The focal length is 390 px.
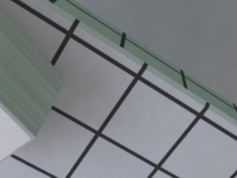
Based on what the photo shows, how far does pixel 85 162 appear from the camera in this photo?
7.72 inches

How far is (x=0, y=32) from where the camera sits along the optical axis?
0.154m

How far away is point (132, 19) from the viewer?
0.850 metres

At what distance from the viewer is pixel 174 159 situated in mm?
192

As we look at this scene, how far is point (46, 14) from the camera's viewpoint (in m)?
0.169

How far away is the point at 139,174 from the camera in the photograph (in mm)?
197

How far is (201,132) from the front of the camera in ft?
0.608

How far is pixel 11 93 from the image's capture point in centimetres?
13.3
